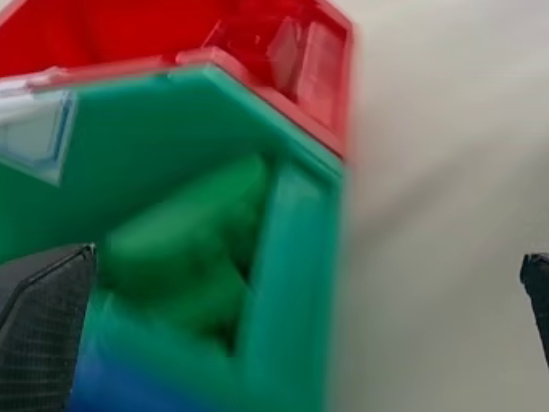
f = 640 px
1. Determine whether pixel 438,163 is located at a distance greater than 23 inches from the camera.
no
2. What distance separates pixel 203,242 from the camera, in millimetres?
Roughly 208 millimetres.
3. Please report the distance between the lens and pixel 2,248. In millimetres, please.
Its depth is about 252 millimetres.
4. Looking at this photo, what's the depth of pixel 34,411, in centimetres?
Estimated at 7.3 centimetres.
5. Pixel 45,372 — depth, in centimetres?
Its depth is about 7.8 centimetres.
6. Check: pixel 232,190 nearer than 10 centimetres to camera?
no
